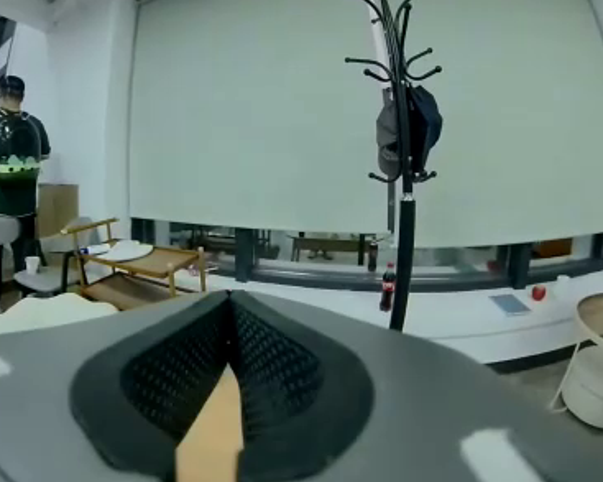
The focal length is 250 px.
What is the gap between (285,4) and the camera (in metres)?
1.032

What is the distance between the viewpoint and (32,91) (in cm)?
117.5

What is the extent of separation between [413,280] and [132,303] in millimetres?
1511

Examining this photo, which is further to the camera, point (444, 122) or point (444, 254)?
point (444, 254)

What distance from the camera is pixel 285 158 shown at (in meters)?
1.289

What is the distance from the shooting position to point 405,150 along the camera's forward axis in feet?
2.450

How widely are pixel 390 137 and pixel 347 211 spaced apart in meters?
0.559

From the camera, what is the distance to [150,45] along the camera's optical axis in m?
1.166

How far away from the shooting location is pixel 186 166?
1.372m

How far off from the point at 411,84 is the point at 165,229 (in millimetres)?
1952

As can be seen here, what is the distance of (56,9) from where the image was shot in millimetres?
851

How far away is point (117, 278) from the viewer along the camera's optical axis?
1252 mm

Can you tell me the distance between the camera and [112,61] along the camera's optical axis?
1.065 m

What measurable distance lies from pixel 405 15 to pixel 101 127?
5.839 ft

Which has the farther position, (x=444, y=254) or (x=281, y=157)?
(x=444, y=254)

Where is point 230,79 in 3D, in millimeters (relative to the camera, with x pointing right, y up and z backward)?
(-377, 921, -1195)

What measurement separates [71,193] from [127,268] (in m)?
1.143

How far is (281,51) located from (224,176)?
0.801 m

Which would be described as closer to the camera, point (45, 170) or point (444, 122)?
point (444, 122)

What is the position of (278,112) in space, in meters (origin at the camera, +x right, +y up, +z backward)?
(-0.101, 0.681, -1.224)

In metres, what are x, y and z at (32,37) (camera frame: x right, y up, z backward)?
(-2.750, 1.965, -1.004)
